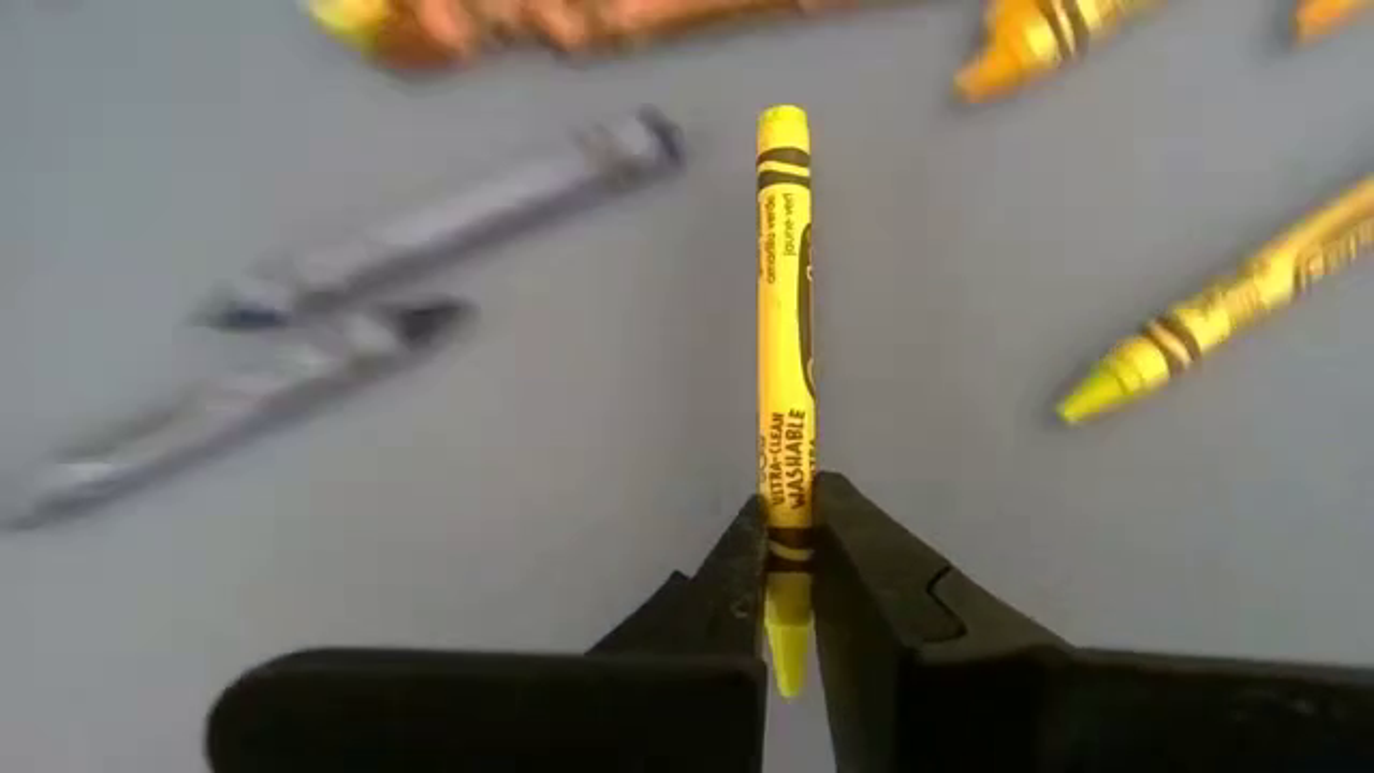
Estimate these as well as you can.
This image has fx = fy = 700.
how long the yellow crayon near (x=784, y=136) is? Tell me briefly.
around 8.4 cm

